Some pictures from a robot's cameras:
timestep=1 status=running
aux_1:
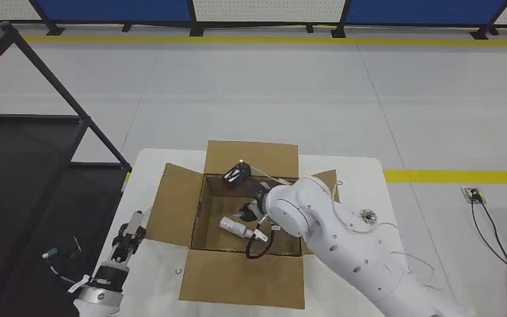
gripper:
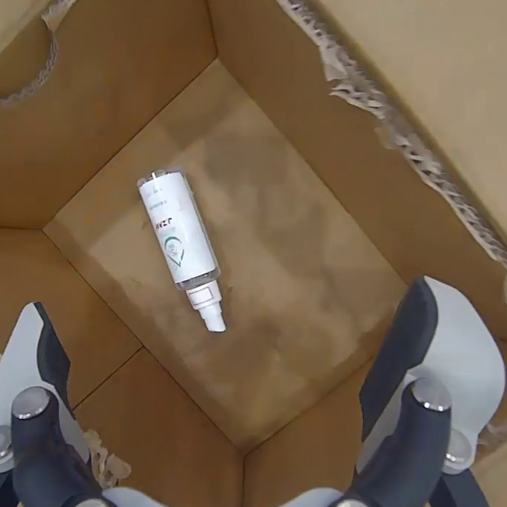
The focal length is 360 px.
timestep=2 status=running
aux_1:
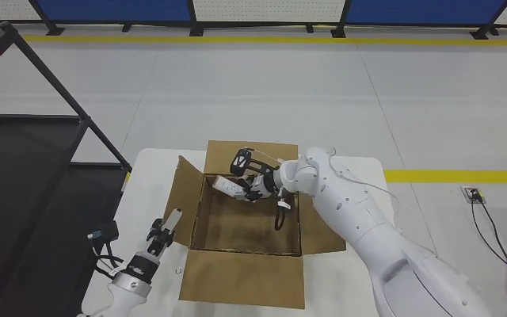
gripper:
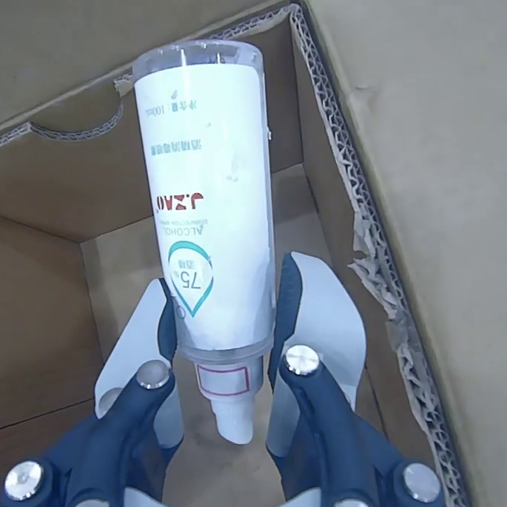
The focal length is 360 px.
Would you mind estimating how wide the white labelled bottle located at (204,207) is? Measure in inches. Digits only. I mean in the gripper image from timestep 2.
1.3
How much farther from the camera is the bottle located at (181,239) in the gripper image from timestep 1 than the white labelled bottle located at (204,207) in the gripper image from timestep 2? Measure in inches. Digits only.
7.1
